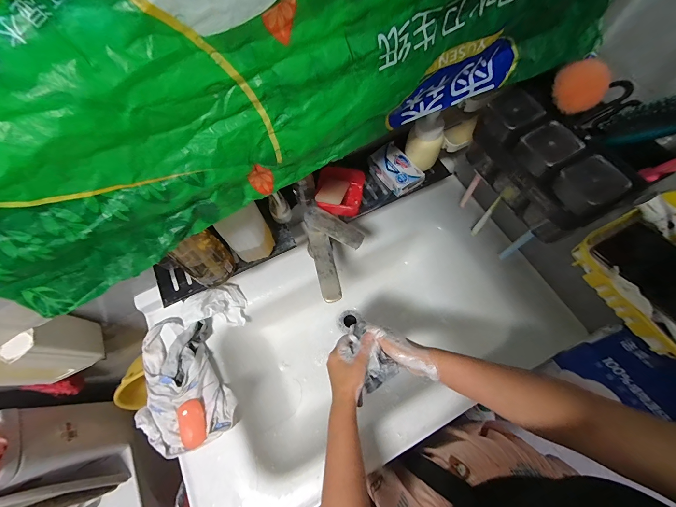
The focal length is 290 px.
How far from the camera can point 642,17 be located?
0.344m

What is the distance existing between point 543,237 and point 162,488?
3.991ft

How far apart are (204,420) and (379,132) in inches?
22.16

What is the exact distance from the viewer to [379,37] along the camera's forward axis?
23.2cm

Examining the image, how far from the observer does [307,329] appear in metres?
0.734

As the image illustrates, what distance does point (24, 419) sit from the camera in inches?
24.52

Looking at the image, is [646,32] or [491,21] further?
[646,32]

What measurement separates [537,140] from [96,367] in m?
1.132

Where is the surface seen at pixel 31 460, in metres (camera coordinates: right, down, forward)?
(-0.650, 0.439, 0.612)

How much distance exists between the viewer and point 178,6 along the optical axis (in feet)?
0.513

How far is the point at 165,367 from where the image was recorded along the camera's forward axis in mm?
546

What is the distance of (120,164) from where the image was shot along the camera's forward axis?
0.207m

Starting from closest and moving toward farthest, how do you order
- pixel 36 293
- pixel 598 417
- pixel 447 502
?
pixel 36 293 < pixel 598 417 < pixel 447 502

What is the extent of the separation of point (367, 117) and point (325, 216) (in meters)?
0.248

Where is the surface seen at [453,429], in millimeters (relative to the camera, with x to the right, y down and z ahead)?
(209, 321, 525)

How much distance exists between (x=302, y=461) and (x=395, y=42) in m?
0.630

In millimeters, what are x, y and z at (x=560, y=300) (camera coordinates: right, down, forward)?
(477, 100, 619)

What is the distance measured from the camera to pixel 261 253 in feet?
1.586

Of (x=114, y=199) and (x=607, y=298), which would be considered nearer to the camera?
(x=114, y=199)

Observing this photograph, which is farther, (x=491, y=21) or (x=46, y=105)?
(x=491, y=21)

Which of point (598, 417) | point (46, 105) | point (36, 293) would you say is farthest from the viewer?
point (598, 417)

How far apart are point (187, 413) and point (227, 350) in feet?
0.426

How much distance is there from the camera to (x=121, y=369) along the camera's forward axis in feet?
2.817
